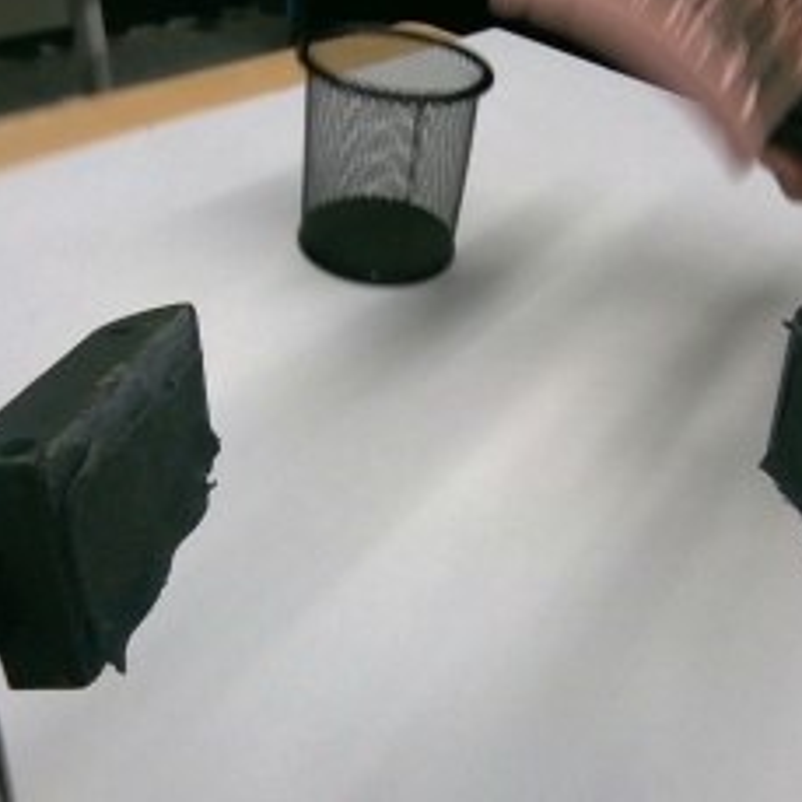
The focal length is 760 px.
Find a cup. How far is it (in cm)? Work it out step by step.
Pixel: (408, 180)
Opposite edges: (395, 29), (395, 281)
Apparent span = 281 − 29 = 252 px
Real span ≈ 12.6 cm
Distance = focal length × real span ÷ apparent span = 760 × 12.6 ÷ 252 = 38.0 cm
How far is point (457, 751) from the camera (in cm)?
21.1
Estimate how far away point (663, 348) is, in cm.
37.2
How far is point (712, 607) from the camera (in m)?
0.26
